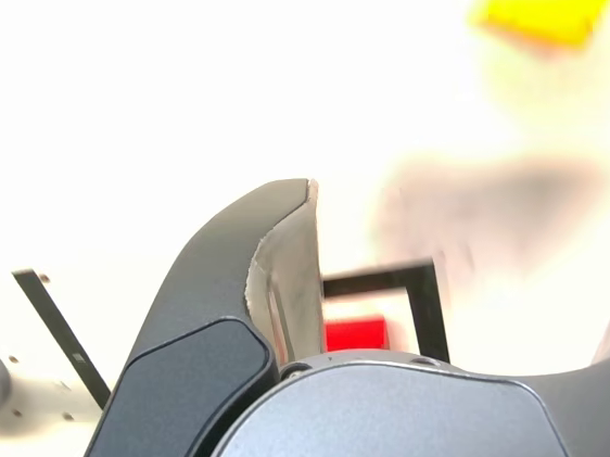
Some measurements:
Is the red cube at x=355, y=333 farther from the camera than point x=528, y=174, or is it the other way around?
the red cube at x=355, y=333
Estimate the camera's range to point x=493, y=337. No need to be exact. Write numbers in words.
twenty-six centimetres
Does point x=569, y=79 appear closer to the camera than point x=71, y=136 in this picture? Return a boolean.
true
